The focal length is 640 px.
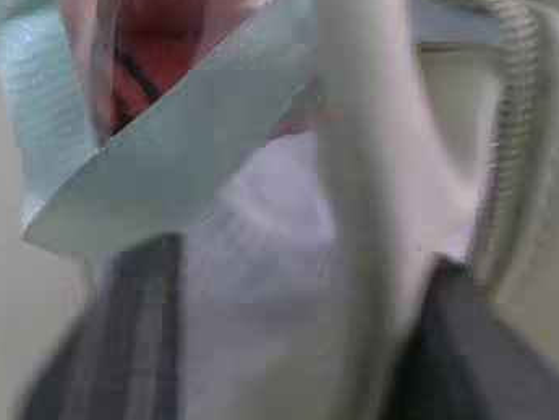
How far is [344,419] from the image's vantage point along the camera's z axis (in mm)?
75

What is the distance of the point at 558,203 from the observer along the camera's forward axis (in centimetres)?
9.1

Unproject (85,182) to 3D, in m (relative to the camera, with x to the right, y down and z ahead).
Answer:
(-0.046, -0.007, 0.147)

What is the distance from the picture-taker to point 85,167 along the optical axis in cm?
14.7

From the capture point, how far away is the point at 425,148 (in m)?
0.08

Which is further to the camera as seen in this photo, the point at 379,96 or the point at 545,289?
the point at 545,289

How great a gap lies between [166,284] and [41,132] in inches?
4.51

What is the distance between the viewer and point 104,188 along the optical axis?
0.14m

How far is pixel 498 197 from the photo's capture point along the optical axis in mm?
88

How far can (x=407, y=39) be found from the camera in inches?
3.11

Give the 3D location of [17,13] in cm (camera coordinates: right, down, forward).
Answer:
(-8.0, -6.0, 18.9)

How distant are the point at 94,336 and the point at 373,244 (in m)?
0.03

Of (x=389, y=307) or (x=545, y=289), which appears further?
(x=545, y=289)

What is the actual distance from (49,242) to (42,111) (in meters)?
0.04

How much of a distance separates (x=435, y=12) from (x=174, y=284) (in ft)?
0.17

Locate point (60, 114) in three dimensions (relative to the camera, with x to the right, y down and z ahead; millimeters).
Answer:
(-60, -26, 170)

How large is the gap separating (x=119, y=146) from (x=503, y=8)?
8.5 cm

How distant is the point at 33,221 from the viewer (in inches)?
6.12

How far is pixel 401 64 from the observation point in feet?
0.25

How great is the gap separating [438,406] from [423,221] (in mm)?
20
